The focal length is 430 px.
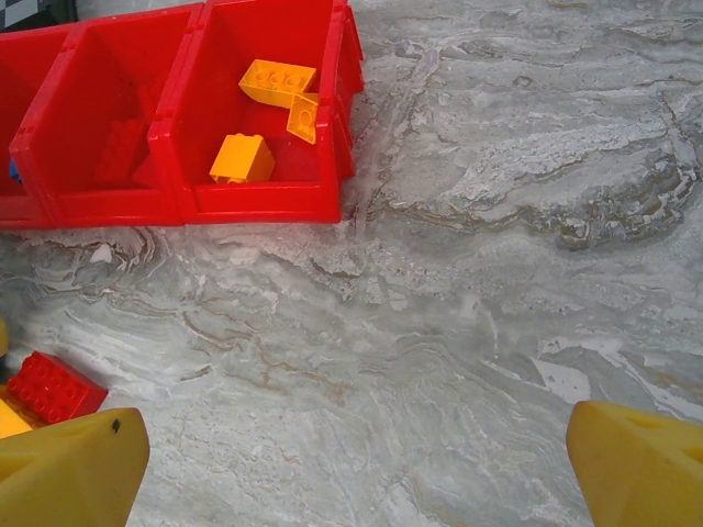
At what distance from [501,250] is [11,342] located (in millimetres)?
388

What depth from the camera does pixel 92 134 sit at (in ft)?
1.212

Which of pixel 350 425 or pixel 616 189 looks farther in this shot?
pixel 616 189

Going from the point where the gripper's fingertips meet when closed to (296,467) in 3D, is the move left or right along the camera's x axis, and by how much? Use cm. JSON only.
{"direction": "left", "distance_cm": 3.6}

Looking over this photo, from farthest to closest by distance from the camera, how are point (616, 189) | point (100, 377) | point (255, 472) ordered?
point (100, 377), point (616, 189), point (255, 472)

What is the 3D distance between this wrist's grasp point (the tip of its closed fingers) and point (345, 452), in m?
0.181

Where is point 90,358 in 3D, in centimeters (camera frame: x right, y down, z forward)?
(-19.9, 7.2, 32.2)

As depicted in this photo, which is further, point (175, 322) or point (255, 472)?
point (175, 322)

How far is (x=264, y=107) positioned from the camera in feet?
1.261

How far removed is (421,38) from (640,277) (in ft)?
0.888

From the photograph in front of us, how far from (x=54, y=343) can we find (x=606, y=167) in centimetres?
43.3

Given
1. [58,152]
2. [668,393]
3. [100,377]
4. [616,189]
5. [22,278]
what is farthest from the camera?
[22,278]

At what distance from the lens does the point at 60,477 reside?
0.224 feet

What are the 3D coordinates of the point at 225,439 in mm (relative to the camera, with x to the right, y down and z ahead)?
(-82, 113, 275)

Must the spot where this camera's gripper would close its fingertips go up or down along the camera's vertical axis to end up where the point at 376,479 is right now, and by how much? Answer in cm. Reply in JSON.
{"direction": "down", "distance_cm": 8.9}

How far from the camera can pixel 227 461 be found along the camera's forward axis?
0.882 feet

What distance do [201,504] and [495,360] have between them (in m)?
0.201

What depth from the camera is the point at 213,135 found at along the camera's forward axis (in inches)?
13.21

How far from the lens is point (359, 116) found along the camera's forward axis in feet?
1.186

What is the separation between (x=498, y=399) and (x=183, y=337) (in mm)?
219

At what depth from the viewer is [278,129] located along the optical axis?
371mm

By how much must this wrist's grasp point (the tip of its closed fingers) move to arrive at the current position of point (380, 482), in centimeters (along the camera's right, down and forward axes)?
(1.5, 9.1, 15.2)

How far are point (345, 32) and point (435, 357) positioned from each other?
237mm

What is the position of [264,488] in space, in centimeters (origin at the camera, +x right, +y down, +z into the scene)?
(-5.4, 13.6, 25.8)

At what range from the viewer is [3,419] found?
28.0cm

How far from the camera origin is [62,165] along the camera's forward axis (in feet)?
1.115
